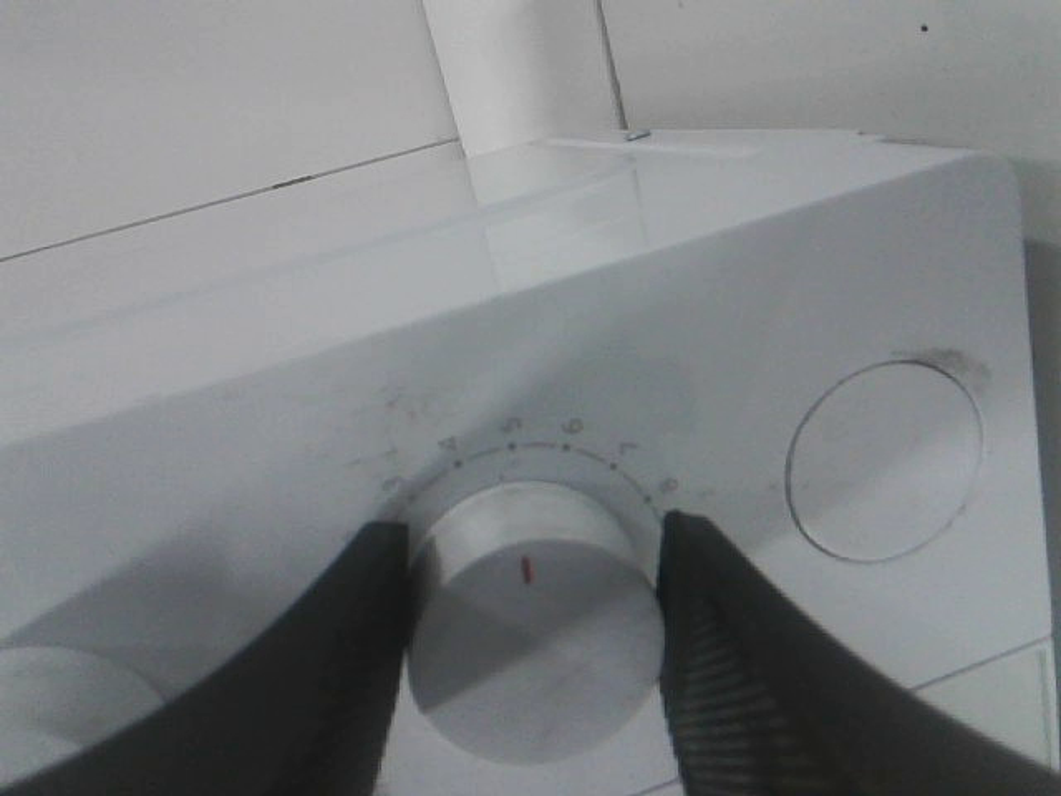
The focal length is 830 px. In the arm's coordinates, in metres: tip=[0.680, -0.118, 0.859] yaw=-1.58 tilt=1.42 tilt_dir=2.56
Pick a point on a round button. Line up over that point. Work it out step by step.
Round button: at (882, 463)
Going straight down, the gripper lands at: (531, 581)
Gap right in the image ≈ -0.002 m
Gap up in the image ≈ -0.011 m, ignoring height (the point only appears above the landing spot because of the viewpoint)
Image right, in the arm's axes = (cos(yaw), sin(yaw)) = (cos(-1.58), sin(-1.58)) = (-0.009, -1.000)
Image up, in the arm's axes = (-sin(yaw), cos(yaw)) = (1.000, -0.009)
Move = gap right × image right + gap up × image up = -0.002 × (-0.009, -1.000) + (-0.011) × (1.000, -0.009) = (-0.011, 0.002) m
Target = tip + move = (0.680, -0.118) + (-0.011, 0.002) = (0.669, -0.116) m
Length of the move = √((-0.011)² + 0.002²) = 0.011 m
Lined up to begin with (within 0.02 m)? 0.011 < 0.02, so yes
